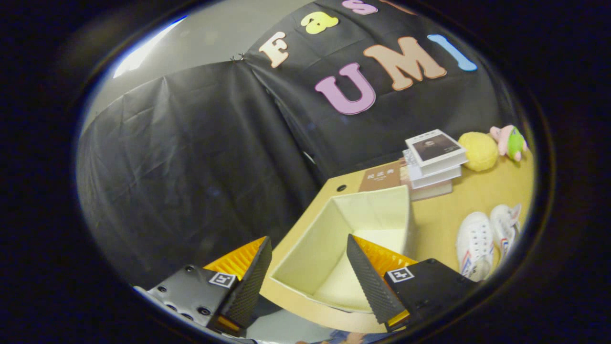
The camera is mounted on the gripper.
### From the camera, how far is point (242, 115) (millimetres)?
Roughly 777 millimetres from the viewpoint.

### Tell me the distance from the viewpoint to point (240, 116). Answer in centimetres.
Around 77.0 centimetres.

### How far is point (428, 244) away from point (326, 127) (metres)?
Around 0.904 metres, point to point.

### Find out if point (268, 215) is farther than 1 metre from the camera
nope

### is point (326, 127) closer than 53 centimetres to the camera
nope

